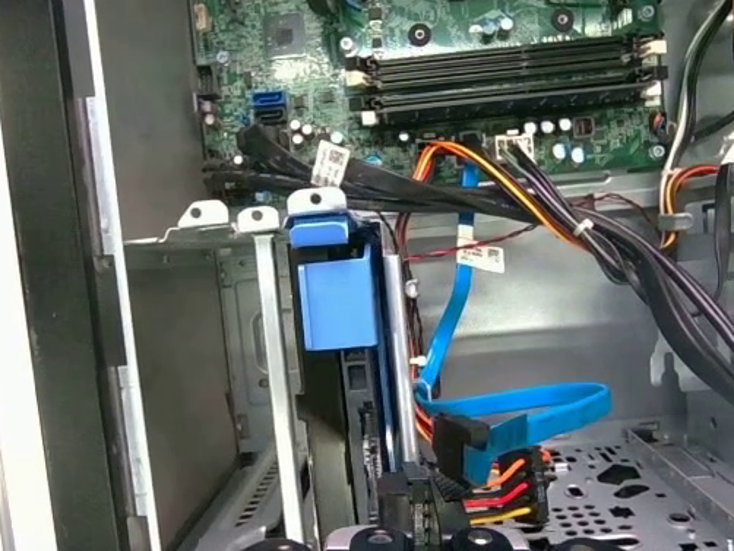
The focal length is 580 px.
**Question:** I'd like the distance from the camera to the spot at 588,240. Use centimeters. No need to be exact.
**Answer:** The camera is 25 cm from the spot at 588,240.

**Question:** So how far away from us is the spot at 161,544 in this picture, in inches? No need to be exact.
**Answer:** I'd estimate 8 in.

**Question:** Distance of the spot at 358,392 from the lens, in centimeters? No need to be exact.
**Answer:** The spot at 358,392 sits about 18 cm away.

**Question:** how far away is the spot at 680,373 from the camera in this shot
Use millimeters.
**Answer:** Close to 265 mm.

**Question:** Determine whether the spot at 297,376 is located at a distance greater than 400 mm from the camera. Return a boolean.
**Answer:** false

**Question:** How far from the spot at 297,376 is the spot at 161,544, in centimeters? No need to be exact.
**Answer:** Roughly 8 cm.

